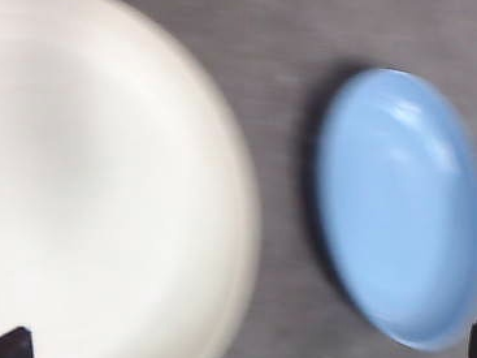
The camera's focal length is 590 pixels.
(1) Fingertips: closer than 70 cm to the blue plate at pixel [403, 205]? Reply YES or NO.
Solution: YES.
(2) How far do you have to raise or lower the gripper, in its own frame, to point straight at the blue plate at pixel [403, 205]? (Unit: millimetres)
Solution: 93 mm down.
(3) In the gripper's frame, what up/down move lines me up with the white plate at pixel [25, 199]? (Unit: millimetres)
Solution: 24 mm down.
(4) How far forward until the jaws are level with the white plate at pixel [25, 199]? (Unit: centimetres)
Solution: 14.8 cm.
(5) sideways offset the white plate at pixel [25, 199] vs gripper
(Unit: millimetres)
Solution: 106 mm to the left.
